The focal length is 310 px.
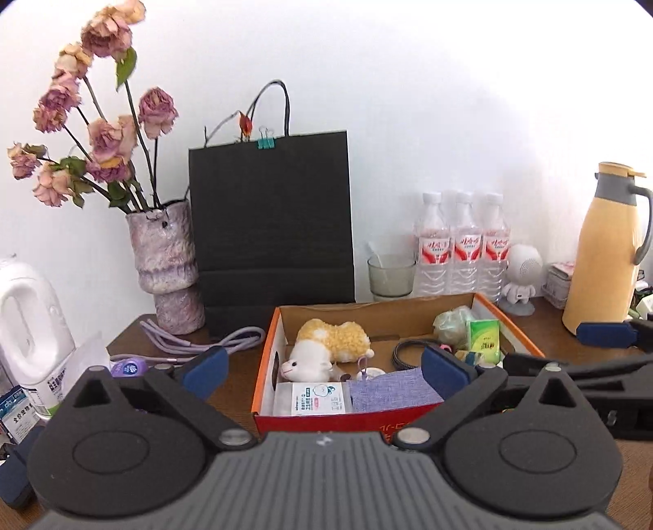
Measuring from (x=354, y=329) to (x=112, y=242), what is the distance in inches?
22.31

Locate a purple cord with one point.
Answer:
(196, 347)

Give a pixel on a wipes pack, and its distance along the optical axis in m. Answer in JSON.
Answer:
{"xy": [314, 398], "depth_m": 0.307}

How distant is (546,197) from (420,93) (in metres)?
0.337

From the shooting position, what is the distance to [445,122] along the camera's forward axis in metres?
0.470

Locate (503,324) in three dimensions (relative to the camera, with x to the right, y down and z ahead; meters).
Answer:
(0.252, 0.073, 0.378)

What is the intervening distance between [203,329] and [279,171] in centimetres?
32.4

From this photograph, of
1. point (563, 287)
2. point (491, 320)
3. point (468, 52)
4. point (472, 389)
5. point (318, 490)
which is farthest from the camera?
point (563, 287)

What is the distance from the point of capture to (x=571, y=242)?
528 mm

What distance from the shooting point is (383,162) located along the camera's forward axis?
50.3cm

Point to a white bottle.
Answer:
(29,318)

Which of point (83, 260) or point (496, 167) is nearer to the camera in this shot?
point (496, 167)

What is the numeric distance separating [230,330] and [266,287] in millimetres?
105

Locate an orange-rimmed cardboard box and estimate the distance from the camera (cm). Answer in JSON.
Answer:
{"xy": [263, 367], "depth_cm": 32.4}

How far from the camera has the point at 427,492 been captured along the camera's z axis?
0.042 m

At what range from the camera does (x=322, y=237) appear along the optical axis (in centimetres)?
43.9

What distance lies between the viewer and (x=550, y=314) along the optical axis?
493 millimetres

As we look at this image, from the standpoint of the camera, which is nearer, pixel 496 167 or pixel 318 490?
pixel 318 490

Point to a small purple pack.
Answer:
(129, 369)

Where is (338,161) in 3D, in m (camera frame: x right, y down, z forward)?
(0.017, -0.154, 0.399)

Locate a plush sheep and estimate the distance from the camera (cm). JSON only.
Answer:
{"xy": [327, 347], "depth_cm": 39.9}

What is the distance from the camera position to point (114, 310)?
0.630 m

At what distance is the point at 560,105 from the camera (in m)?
0.427
